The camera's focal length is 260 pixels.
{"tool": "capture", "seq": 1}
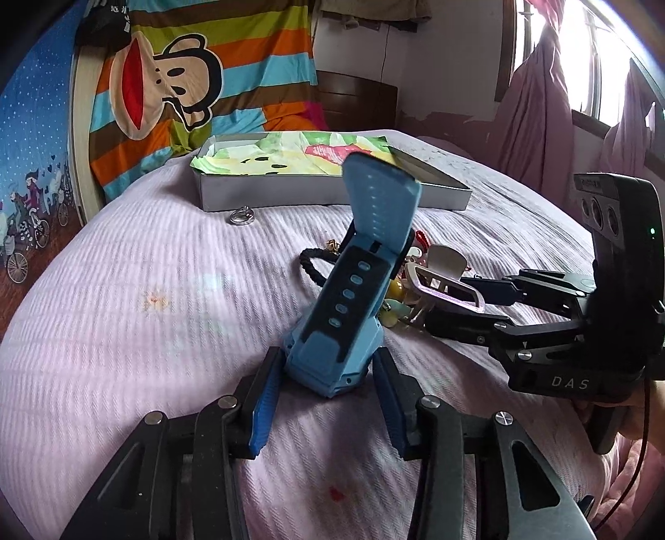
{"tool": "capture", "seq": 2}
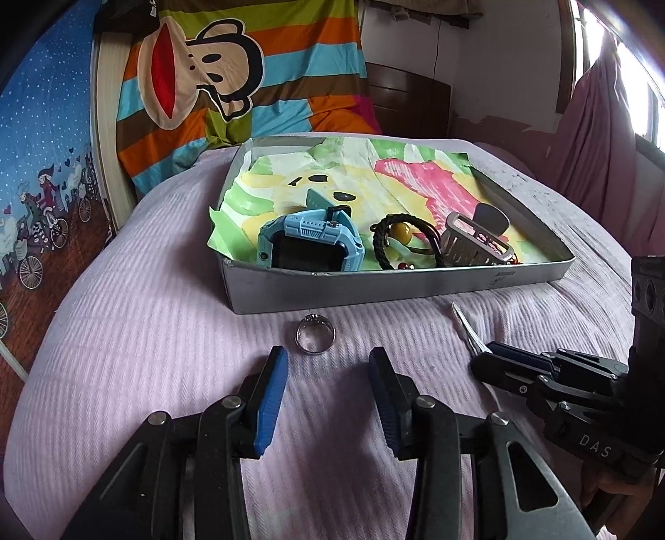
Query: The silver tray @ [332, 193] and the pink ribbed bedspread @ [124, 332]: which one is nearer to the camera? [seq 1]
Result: The pink ribbed bedspread
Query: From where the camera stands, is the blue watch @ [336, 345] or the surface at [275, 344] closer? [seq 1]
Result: The blue watch @ [336, 345]
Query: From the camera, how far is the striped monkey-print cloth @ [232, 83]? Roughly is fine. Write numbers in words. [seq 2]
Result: Thirty-five inches
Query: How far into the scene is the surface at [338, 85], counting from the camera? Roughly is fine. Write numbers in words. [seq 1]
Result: Fifty-one inches
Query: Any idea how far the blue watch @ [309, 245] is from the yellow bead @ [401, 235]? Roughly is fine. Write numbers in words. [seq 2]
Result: Three inches
